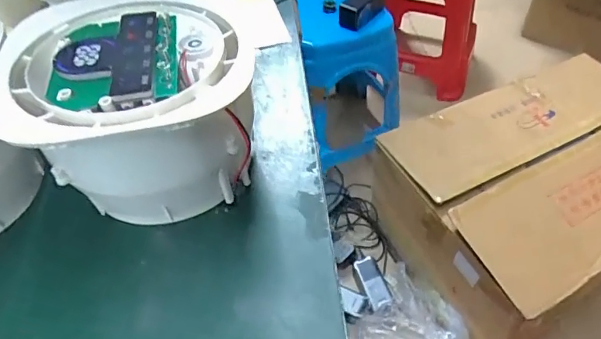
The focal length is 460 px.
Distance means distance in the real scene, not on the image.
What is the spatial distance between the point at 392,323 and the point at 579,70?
0.813 meters

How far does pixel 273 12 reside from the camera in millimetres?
487

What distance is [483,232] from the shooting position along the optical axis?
0.795 m

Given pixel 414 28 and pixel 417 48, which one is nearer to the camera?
pixel 417 48

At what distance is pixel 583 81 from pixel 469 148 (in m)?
0.446

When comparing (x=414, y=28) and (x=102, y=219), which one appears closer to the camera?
(x=102, y=219)

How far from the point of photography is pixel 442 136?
981mm

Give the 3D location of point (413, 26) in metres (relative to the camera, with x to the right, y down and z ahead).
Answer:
(0.487, -0.622, 1.943)

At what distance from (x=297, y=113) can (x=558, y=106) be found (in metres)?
0.949

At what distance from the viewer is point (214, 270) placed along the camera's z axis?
29.9cm

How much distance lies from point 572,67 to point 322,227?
1.139m

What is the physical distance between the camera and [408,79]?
152.3cm

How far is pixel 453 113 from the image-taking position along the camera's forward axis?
102.1 centimetres

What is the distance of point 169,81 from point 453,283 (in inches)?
31.49

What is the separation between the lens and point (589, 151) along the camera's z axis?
90.3 cm

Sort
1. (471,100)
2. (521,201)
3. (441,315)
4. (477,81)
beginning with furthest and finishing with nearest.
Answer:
(477,81) → (471,100) → (441,315) → (521,201)

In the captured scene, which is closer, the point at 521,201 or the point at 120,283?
the point at 120,283

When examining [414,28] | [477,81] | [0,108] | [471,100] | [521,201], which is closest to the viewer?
[0,108]

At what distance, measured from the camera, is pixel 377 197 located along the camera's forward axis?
1.135 metres

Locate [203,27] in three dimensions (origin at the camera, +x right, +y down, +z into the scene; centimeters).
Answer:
(-6.0, -9.0, 30.4)

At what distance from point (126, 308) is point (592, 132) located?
3.334 feet

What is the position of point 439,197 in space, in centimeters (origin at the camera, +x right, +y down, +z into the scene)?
(26.3, 5.4, 85.5)

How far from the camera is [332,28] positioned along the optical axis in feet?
3.406
